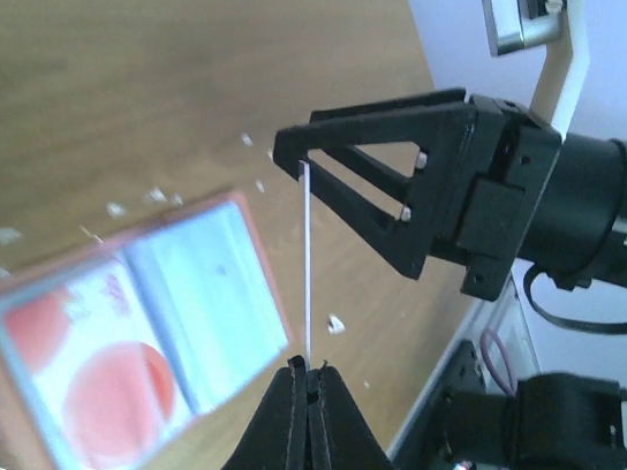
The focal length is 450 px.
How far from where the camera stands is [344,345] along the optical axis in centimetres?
34.4

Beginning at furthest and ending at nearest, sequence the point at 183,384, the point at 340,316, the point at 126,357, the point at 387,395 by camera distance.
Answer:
the point at 387,395 > the point at 340,316 > the point at 183,384 > the point at 126,357

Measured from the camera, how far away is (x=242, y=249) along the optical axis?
272 millimetres

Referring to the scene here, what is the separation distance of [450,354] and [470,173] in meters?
0.373

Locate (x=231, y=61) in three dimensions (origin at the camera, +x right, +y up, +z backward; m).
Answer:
(-0.054, 0.113, -0.293)

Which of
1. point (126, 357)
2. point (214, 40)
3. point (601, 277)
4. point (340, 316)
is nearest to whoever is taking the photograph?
point (601, 277)

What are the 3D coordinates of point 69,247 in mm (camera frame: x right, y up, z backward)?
(-109, -5, -200)

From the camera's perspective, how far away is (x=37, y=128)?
19.6 cm

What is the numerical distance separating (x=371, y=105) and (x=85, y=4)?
0.497 feet

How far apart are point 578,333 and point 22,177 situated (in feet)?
2.239

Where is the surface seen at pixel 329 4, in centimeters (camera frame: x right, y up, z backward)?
(1.4, 20.4, -39.7)

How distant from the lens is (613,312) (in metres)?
0.592

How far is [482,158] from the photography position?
6.00 inches

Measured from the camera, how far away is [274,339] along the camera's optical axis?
11.23 inches

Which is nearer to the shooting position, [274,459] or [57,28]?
[274,459]

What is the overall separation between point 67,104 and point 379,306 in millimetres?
279

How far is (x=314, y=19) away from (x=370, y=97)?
9.1cm

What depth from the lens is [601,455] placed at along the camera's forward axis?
0.321m

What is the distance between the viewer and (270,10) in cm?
33.3

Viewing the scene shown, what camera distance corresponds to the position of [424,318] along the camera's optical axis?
0.449 meters

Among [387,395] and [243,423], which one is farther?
[387,395]

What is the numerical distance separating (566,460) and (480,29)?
18.22 inches

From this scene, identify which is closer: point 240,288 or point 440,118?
point 440,118
